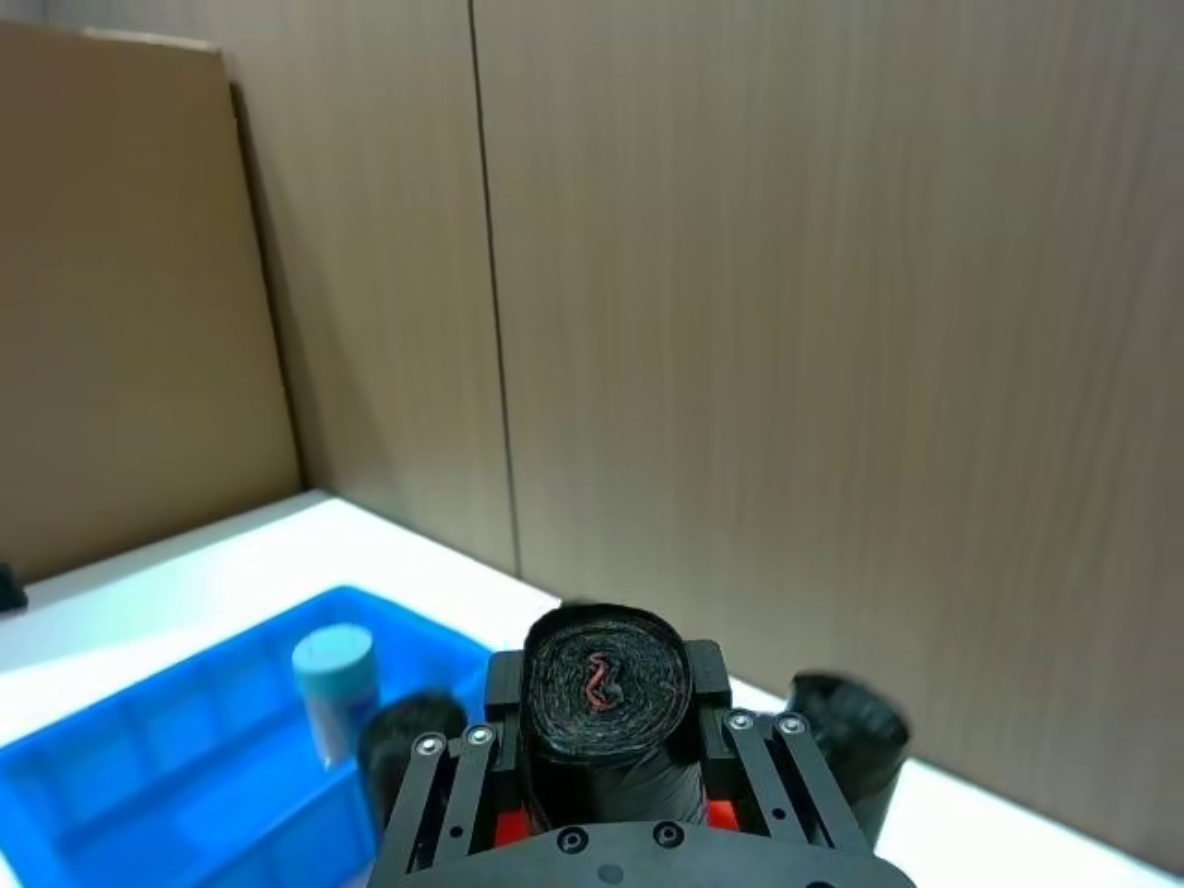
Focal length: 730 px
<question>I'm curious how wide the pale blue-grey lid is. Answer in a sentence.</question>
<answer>The estimated width of the pale blue-grey lid is 49 mm.</answer>
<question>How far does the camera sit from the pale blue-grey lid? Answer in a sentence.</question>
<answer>The pale blue-grey lid is at a depth of 444 mm.</answer>
